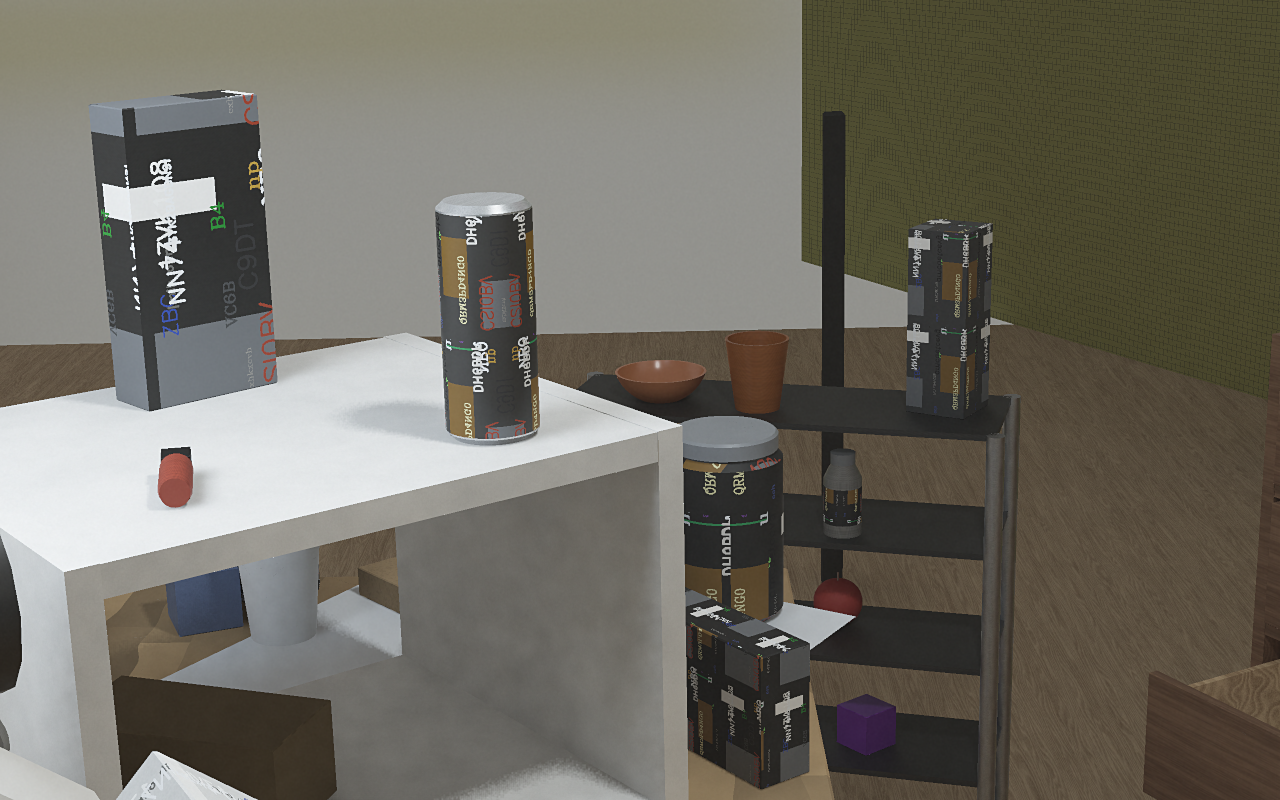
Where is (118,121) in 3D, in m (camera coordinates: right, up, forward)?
(-0.299, 0.160, 1.132)

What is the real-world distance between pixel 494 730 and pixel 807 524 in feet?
3.788

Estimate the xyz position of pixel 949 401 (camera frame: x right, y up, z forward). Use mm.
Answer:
(362, -2, 2308)

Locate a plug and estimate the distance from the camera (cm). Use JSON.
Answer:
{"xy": [175, 476], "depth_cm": 99.3}

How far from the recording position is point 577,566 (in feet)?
3.946

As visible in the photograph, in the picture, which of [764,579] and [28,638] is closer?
[28,638]

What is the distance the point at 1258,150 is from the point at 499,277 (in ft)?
13.862

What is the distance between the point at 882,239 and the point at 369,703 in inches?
205.60

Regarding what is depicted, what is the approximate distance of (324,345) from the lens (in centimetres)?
580.6

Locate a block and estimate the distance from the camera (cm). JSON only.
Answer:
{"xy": [206, 602], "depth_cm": 149.6}

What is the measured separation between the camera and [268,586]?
1.456 metres

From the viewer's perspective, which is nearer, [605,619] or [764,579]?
[605,619]

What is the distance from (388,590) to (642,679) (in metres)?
0.418

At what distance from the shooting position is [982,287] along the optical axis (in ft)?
7.553

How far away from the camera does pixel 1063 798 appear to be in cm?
294.6

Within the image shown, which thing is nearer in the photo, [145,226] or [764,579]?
[145,226]

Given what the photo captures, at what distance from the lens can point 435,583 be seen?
1.350 metres

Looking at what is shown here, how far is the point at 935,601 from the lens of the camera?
12.231 feet

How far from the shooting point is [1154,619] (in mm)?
3618
